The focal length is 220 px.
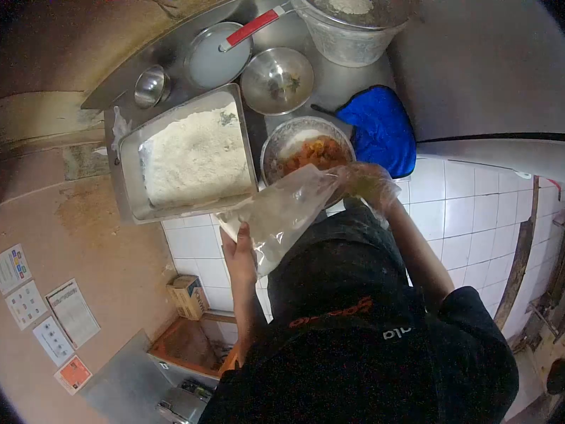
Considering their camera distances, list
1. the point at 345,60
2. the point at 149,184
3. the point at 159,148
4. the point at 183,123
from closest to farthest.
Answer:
the point at 345,60
the point at 183,123
the point at 159,148
the point at 149,184

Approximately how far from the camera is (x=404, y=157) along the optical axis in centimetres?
51.0

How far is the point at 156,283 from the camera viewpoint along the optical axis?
5.531 ft

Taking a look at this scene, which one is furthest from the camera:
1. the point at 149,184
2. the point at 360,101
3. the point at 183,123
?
the point at 149,184

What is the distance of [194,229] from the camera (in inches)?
74.06

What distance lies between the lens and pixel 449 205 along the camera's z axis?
1257 mm

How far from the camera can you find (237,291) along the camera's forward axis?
0.396 metres

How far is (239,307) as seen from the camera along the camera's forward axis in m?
0.399

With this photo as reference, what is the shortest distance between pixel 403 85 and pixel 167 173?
0.810 m

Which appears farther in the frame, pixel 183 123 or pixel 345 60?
pixel 183 123

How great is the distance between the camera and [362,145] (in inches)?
20.53

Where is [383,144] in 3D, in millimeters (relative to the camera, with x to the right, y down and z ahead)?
(263, -178, 507)

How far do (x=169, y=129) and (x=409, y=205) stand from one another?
58.47 inches

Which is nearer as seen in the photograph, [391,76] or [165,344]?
[391,76]

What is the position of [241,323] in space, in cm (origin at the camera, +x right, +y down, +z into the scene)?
(-8.5, 22.9, 39.9)

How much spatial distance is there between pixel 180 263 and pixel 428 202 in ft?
7.378

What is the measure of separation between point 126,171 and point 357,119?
812 millimetres

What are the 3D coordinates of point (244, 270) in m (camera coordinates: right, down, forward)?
(-0.072, 0.110, 0.395)

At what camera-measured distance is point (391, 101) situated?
480mm

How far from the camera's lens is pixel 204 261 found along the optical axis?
1950 mm

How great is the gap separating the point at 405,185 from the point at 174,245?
206.3cm

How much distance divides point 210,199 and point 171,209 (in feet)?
0.666

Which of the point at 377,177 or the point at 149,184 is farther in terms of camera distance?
the point at 149,184
